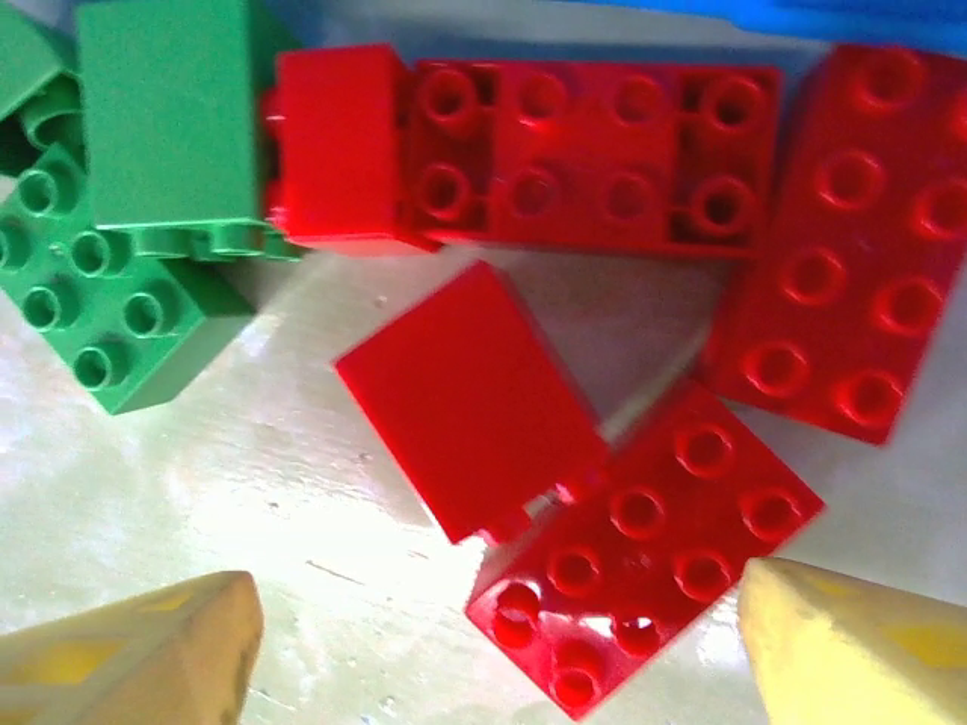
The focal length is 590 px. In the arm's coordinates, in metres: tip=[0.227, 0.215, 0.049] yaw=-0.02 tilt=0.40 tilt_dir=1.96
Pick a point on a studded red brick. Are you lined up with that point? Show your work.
Studded red brick: pixel (650, 559)
Going straight down, the gripper lands at: (515, 546)
Gap right in the image ≈ 0.025 m
Gap up in the image ≈ 0.000 m
Image right, in the arm's axes = (cos(yaw), sin(yaw)) = (cos(-0.02), sin(-0.02)) = (1.000, -0.020)
Image up, in the arm's axes = (-sin(yaw), cos(yaw)) = (0.020, 1.000)
Move = gap right * image right + gap up * image up = 0.025 * (1.000, -0.020) + 0.000 * (0.020, 1.000) = (0.025, -0.001) m
Goal = tip + move = (0.227, 0.215) + (0.025, -0.001) = (0.252, 0.214) m
Length of the move = sqrt(0.025^2 + (-0.001)^2) = 0.025 m
Lined up (within 0.02 m)? 0.025 >= 0.02, so no
